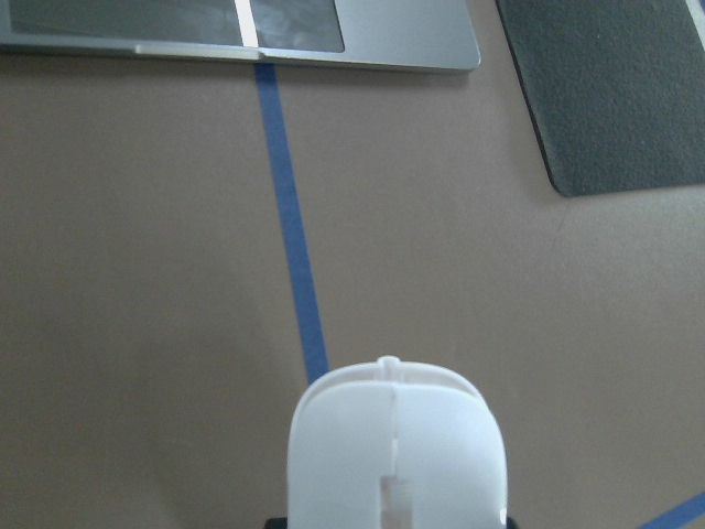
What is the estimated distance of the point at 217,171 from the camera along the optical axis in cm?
21.7

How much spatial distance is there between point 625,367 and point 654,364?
0.025 m

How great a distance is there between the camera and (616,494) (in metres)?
0.264

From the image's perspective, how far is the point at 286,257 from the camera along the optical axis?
0.221m

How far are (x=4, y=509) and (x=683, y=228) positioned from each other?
0.390 m

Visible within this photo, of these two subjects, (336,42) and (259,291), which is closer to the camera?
(259,291)

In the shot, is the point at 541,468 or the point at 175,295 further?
the point at 541,468

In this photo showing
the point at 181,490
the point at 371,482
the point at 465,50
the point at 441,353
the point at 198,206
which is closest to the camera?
the point at 371,482

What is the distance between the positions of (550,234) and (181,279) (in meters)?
0.200

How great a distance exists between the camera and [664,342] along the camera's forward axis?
0.306 metres

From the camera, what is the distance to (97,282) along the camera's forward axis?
0.617 ft

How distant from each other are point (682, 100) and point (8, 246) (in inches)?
16.87

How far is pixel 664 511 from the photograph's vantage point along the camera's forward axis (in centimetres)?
27.5

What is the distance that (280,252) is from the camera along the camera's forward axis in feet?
0.722

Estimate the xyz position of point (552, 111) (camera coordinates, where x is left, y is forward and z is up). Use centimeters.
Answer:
(-12.2, 31.2, 9.5)

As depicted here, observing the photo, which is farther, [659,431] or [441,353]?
[659,431]

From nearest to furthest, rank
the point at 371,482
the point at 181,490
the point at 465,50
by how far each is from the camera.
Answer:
the point at 371,482, the point at 181,490, the point at 465,50

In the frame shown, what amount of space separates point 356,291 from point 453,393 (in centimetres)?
10.7

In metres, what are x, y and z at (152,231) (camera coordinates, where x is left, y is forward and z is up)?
(0.078, 0.200, 0.014)

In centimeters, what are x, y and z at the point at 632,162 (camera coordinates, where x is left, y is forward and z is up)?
(-18.3, 33.3, 6.8)

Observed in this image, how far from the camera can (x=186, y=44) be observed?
220 millimetres

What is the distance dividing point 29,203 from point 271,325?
0.100 metres

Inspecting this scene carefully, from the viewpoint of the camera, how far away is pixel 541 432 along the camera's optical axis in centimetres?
25.4
